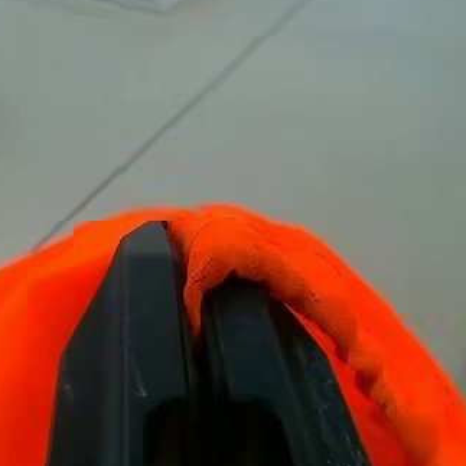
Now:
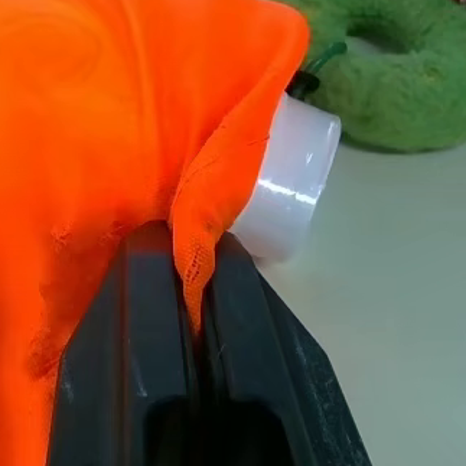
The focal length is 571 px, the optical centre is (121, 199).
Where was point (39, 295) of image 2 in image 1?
out of view
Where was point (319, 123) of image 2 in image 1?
out of view
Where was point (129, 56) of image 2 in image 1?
hidden
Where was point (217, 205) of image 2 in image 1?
moved
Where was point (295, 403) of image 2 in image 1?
on the gripper
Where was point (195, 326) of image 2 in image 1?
on the gripper
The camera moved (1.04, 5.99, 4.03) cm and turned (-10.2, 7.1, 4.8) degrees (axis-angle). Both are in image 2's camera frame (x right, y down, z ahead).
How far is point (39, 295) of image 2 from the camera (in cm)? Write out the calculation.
In image 1: out of view, so can't triangulate
Depth ≈ 9.5 cm
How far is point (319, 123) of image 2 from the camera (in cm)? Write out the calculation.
In image 1: out of view, so can't triangulate
Depth ≈ 12.0 cm
